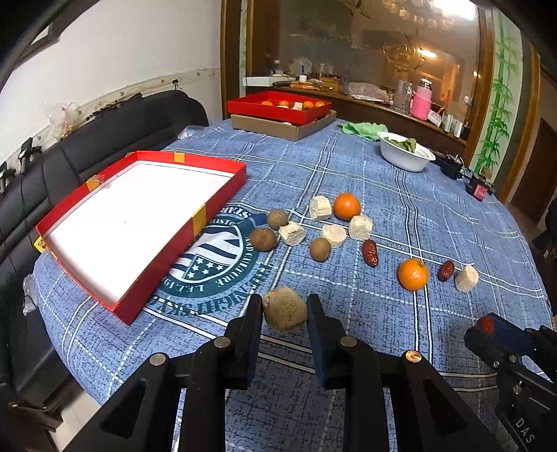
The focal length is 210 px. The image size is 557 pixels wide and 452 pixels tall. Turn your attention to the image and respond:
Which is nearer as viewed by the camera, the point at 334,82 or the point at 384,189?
the point at 384,189

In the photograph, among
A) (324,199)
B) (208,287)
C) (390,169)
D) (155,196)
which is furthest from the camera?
(390,169)

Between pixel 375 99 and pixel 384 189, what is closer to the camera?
pixel 384 189

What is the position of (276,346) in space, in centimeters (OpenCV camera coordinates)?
(-0.3, 7.5, 14.9)

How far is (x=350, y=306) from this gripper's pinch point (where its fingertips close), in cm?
7.8

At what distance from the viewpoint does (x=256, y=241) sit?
0.676 ft

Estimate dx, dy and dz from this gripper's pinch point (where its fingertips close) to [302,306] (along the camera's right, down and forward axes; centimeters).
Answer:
(1.3, -0.1, -1.3)

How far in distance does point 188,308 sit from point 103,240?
155mm

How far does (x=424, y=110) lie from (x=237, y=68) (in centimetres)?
121.8

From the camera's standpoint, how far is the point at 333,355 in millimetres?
75

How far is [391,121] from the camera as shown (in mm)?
689

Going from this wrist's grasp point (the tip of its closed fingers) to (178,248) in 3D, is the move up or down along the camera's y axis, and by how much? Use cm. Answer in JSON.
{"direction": "up", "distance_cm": 3.3}

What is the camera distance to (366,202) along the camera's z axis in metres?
0.290

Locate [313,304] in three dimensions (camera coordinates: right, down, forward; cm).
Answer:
(1.7, 3.0, 10.9)

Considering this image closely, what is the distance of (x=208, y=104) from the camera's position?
131.3cm

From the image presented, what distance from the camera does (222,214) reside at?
25.5cm

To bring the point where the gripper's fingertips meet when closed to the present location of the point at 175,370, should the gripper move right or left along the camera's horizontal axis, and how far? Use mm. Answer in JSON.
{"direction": "left", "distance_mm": 40}

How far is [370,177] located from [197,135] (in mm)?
416

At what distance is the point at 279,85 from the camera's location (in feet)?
2.867

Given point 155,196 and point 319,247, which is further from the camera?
point 155,196

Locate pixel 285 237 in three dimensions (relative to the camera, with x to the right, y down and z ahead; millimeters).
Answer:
(6, -9, 212)

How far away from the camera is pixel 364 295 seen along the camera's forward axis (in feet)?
0.603

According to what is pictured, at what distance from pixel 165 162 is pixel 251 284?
1.010 feet

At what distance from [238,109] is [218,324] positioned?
0.549 meters

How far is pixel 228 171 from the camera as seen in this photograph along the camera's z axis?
1.032 feet

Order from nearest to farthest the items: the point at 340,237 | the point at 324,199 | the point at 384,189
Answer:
the point at 340,237, the point at 324,199, the point at 384,189

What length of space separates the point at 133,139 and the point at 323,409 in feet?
4.268
